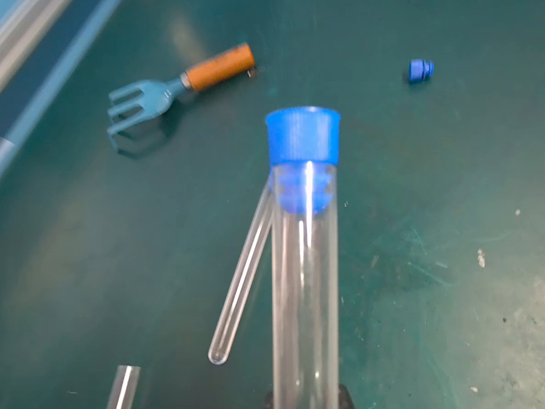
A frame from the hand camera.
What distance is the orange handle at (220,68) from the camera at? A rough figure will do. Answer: About 14 inches from the camera.
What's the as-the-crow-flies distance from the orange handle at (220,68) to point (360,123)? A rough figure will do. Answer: That's roughly 7 inches.
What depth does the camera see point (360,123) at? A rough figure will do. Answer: Estimated at 11 inches.
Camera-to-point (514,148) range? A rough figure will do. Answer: It's 9 inches away.
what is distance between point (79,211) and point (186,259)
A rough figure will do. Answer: 6 inches
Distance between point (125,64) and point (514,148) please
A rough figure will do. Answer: Estimated: 19 inches.
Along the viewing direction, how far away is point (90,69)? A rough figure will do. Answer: Depth: 20 inches.
